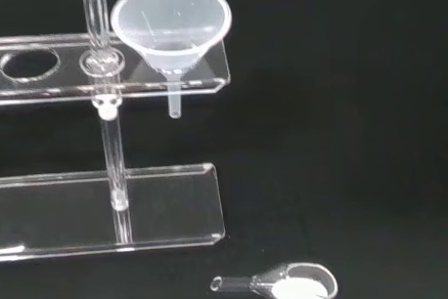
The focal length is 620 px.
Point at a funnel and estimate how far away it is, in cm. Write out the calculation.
Pixel: (172, 29)
Endpoints: (144, 60), (227, 4)
Apparent size = sqrt((227 - 144)^2 + (60 - 4)^2) = 100 px
Real size: about 7.9 cm
Distance = focal length * real size / apparent size = 620 * 7.9 / 100 = 49.0 cm
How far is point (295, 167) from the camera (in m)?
0.656
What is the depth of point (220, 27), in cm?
47.2
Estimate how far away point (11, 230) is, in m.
0.598
